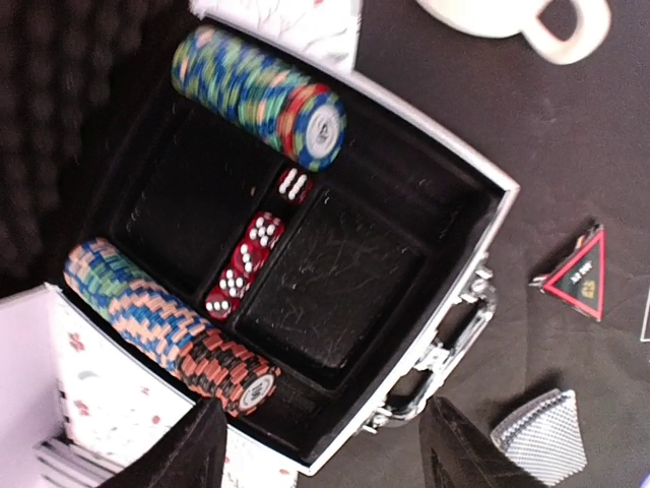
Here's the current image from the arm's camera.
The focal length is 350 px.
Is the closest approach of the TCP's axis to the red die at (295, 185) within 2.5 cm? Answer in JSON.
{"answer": false}
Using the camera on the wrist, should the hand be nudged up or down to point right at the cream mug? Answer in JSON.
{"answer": "up"}
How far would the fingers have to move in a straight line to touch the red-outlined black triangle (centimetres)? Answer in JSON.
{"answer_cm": 17.1}
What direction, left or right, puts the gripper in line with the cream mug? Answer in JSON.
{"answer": "right"}
